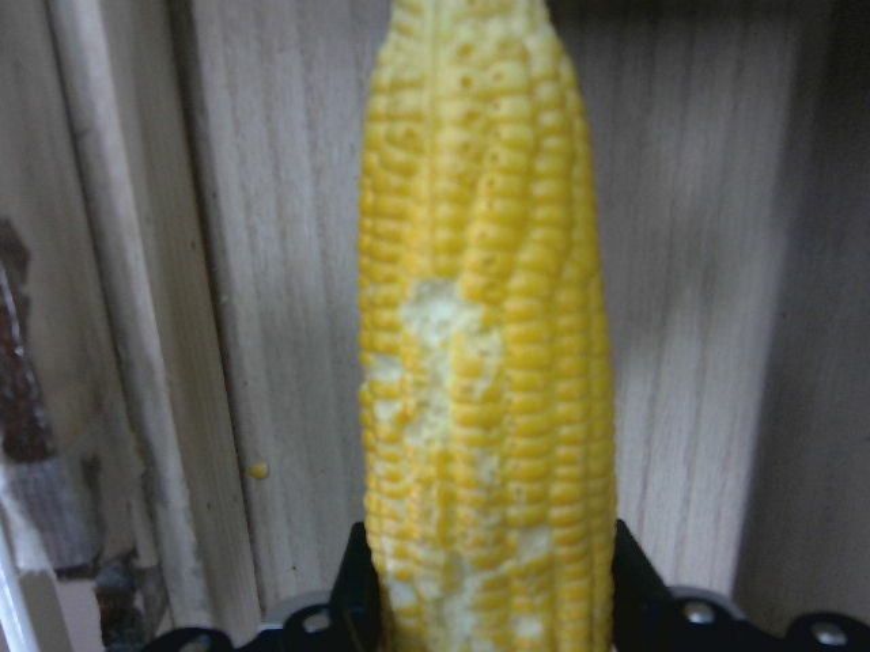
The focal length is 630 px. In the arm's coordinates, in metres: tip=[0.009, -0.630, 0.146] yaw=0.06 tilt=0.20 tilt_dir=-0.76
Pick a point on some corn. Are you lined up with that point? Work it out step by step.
Corn: at (487, 397)
Spot straight below the gripper: (466, 492)
Offset right in the picture ≈ -0.009 m, after correcting for the viewing angle (in raw pixels, the point is right of the landing spot)
Offset up in the picture ≈ 0.059 m
Picture right, in the arm's axes = (cos(yaw), sin(yaw)) = (cos(0.06), sin(0.06)) = (0.998, 0.060)
Picture up, in the arm's axes = (-sin(yaw), cos(yaw)) = (-0.060, 0.998)
Move = offset right · picture right + offset up · picture up = -0.009 · (0.998, 0.060) + 0.059 · (-0.060, 0.998) = (-0.013, 0.058) m
Goal = tip + move = (0.009, -0.630) + (-0.013, 0.058) = (-0.004, -0.572) m
Distance to move = √((-0.013)² + 0.058²) = 0.059 m
Lined up (within 0.02 m)? 0.059 ≥ 0.02, so no
